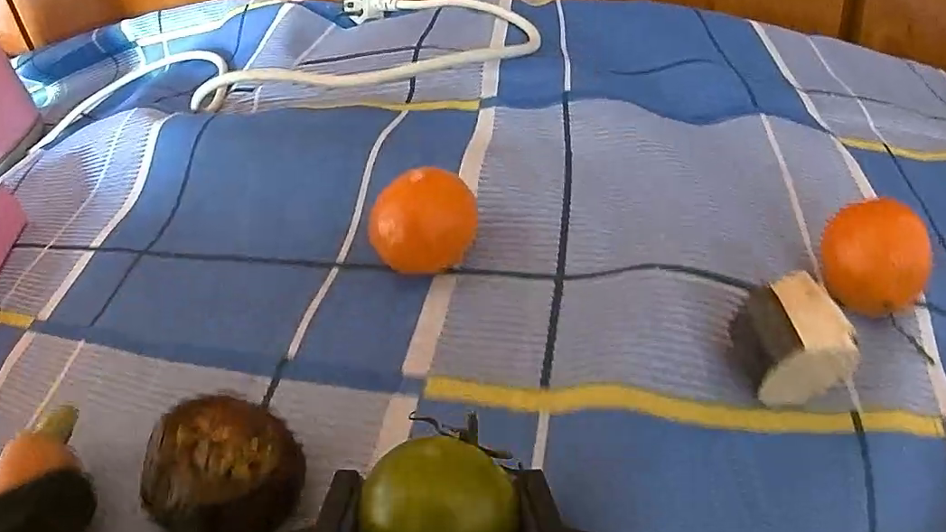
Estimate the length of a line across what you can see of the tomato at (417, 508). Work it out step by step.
Physical size ≈ 3.1 cm
Endpoints: (358, 509), (518, 507)
Size in the image = √((518 − 358)² + (509 − 507)²) = 160 px
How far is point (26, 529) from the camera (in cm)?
9.9
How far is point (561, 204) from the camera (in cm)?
19.2
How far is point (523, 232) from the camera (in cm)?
18.7
